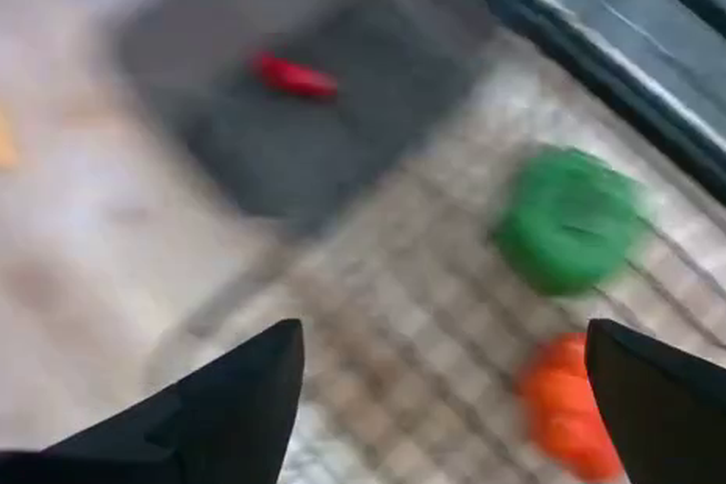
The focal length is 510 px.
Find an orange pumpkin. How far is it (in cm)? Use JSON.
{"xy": [570, 434], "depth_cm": 24.0}
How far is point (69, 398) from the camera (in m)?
0.283
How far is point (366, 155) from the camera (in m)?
0.328
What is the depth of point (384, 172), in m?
0.326
